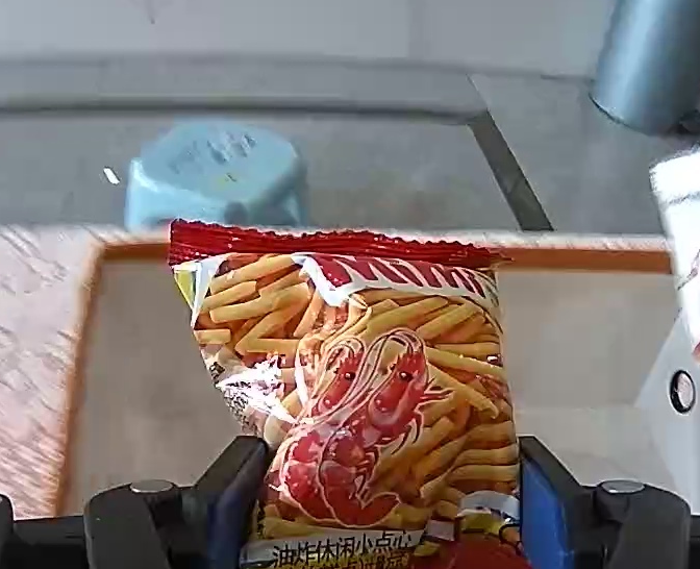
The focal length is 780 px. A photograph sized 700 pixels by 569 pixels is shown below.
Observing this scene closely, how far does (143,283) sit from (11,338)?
0.139 m

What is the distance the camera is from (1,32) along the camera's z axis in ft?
4.922

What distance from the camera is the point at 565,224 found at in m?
1.310

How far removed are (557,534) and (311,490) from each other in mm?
41

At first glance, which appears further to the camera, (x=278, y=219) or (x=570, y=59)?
(x=570, y=59)

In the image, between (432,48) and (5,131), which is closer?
(5,131)

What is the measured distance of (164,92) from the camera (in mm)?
1505

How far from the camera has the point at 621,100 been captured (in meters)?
1.622

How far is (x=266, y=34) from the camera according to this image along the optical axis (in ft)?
5.284

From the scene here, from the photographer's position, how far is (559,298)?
1.208ft

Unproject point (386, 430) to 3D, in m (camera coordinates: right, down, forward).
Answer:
(0.006, 0.024, 0.129)

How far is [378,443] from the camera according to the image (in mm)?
128

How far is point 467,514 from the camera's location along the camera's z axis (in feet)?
0.424

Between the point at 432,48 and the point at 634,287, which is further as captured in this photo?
the point at 432,48

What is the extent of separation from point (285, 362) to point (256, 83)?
149.5cm

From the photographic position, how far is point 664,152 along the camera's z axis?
1.565 metres

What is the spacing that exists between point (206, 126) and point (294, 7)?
1.907 ft

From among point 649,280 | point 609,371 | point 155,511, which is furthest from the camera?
point 609,371

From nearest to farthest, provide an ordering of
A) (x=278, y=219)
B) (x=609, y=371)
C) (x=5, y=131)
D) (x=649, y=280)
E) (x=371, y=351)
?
(x=371, y=351), (x=649, y=280), (x=609, y=371), (x=278, y=219), (x=5, y=131)

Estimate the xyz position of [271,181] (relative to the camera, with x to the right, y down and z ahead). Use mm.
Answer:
(-106, -137, 1033)

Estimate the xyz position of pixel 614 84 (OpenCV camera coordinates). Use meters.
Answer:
(0.584, -0.444, 1.622)

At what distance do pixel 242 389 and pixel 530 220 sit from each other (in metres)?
1.225

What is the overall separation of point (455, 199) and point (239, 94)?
19.98 inches
